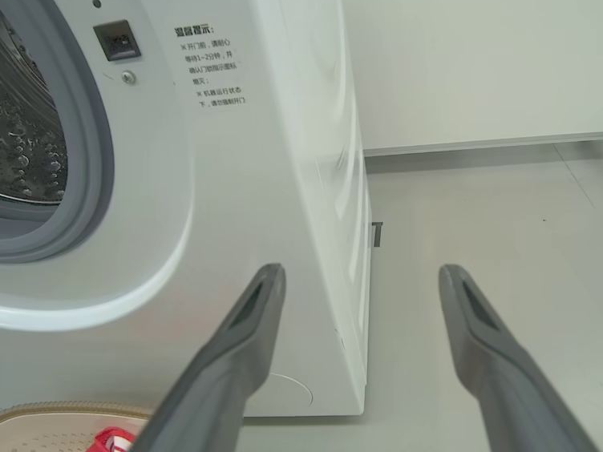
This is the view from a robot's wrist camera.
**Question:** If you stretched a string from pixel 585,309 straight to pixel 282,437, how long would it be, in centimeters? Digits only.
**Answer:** 46.5

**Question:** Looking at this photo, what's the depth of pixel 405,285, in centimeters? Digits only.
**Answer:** 64.4

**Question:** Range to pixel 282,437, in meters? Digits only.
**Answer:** 0.475

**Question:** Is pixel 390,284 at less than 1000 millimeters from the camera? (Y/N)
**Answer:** Y.

